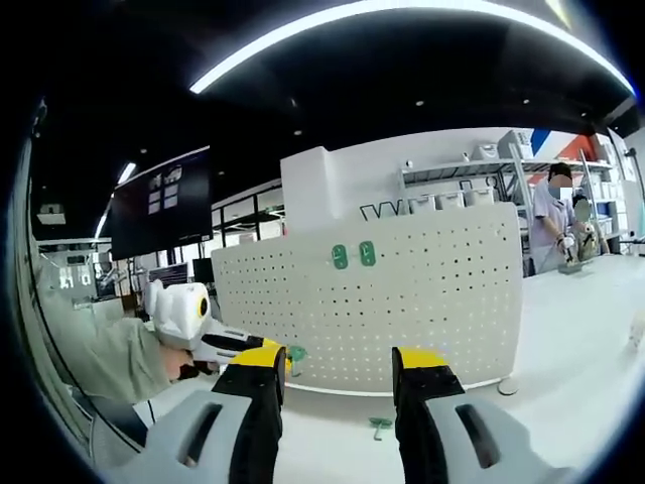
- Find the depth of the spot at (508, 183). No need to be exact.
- 87 inches
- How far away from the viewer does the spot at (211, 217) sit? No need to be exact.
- 25 inches
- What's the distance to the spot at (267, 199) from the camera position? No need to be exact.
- 159 inches
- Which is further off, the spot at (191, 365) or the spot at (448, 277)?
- the spot at (448, 277)
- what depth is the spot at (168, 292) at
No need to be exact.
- 7 inches
